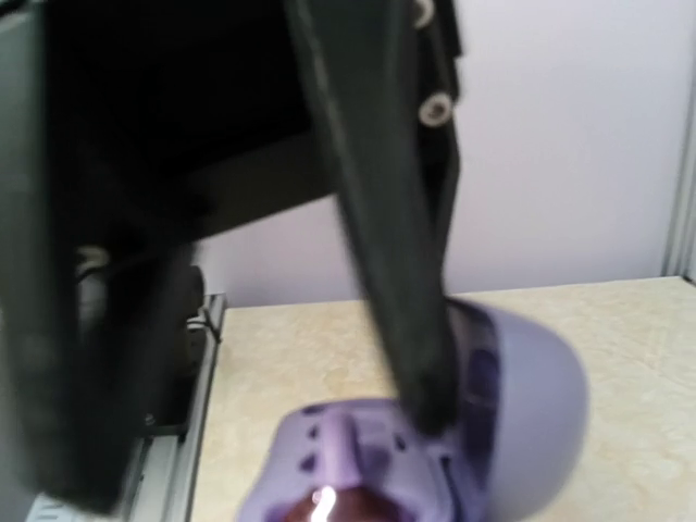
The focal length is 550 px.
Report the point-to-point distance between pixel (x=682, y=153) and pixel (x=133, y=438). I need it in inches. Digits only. 37.1
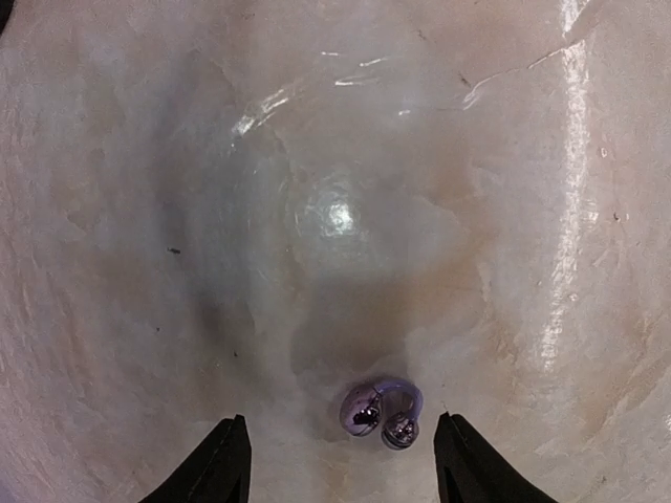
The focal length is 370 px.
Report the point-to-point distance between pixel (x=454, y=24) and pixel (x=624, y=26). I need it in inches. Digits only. 2.4
